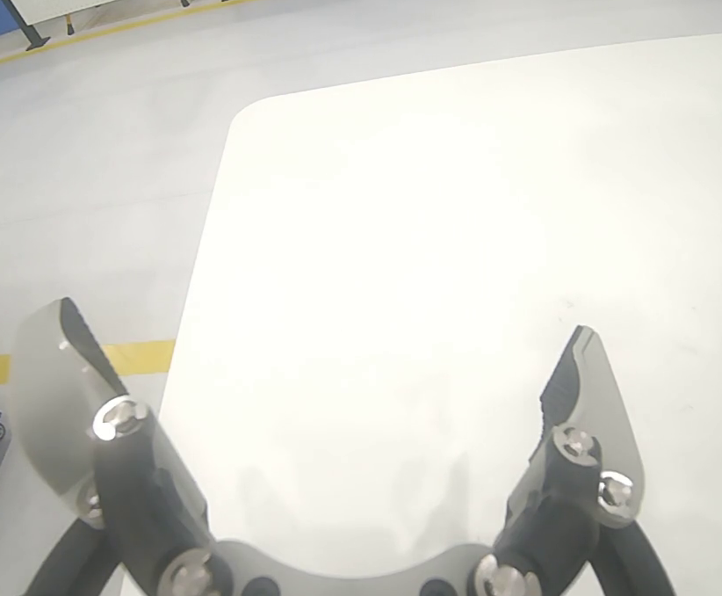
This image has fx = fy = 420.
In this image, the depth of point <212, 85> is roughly 2134 millimeters.
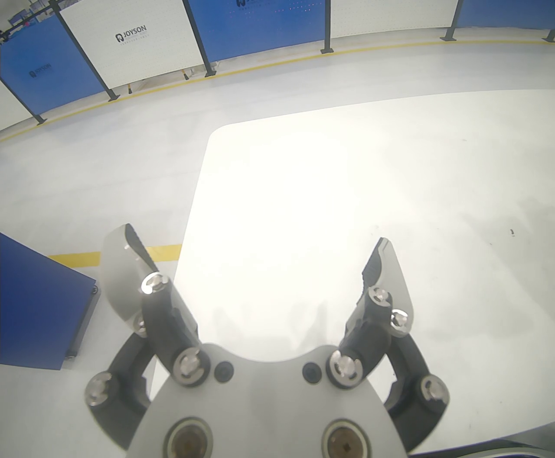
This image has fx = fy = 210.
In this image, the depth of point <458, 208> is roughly 299 millimeters.
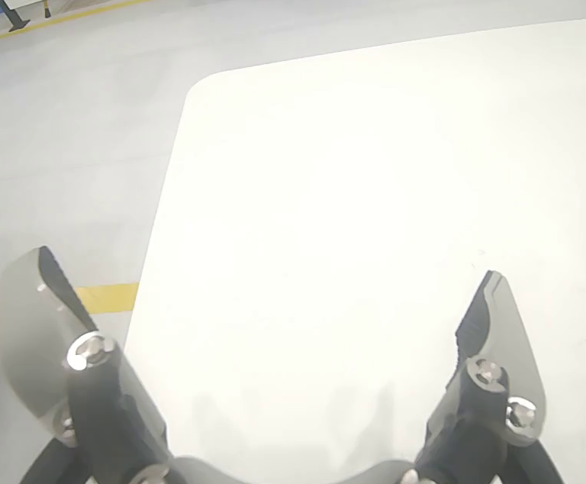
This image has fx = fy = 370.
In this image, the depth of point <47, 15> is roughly 2936 millimeters.
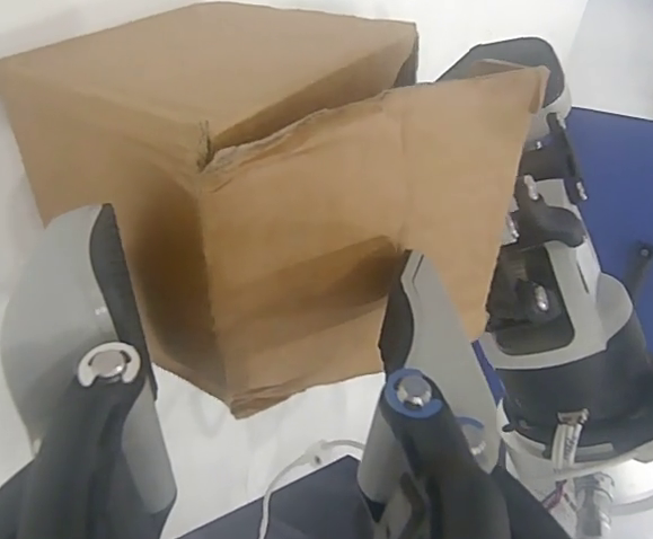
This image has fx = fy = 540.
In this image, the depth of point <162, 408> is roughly 237 millimeters.
